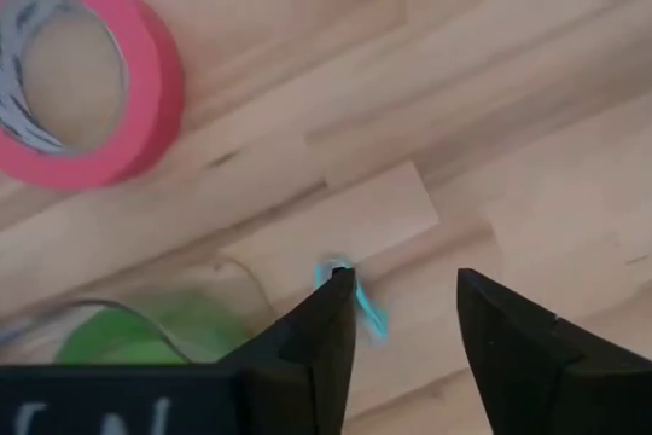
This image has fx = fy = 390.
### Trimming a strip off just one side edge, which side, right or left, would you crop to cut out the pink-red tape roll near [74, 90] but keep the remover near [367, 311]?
Left

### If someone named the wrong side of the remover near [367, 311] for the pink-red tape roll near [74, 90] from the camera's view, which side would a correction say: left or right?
Left

